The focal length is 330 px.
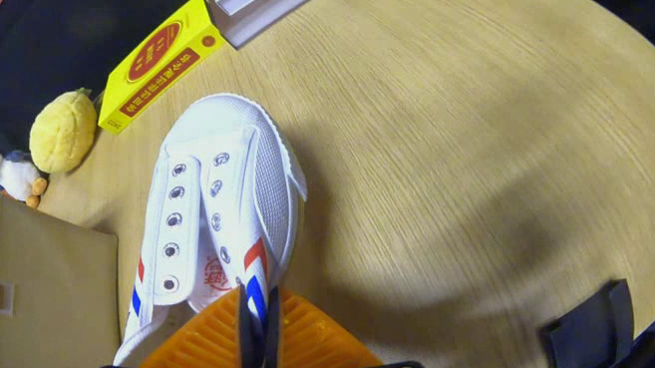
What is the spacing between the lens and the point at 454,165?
0.199m

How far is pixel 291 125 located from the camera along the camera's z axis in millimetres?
280

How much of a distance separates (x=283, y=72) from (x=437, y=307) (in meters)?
0.284

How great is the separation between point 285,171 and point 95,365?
0.303 metres

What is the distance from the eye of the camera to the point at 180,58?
16.03 inches

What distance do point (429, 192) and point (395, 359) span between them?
11.6cm

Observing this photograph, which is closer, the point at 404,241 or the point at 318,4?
the point at 404,241

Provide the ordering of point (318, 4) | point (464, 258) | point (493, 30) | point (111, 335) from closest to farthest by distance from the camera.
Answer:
point (464, 258)
point (493, 30)
point (111, 335)
point (318, 4)

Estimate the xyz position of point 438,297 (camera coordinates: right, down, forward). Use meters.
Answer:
(0.065, 0.073, 0.168)

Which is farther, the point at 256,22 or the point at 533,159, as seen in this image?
the point at 256,22

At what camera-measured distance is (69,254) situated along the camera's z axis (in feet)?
0.863

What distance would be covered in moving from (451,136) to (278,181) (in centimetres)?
12.4

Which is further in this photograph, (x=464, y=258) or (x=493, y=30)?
(x=493, y=30)

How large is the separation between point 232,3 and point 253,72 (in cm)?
11.8

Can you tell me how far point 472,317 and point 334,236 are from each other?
0.108 metres

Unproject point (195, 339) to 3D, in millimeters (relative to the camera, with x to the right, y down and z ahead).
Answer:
(-43, 65, 98)

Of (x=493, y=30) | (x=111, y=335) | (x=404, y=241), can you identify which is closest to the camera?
(x=404, y=241)

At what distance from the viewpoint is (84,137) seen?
476 mm

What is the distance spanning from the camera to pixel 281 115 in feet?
0.956

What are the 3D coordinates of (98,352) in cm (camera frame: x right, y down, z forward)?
(-21.5, 20.8, 22.9)

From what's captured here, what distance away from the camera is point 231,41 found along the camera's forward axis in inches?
14.83

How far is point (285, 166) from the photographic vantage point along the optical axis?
0.160 meters

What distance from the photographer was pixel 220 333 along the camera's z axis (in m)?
0.104
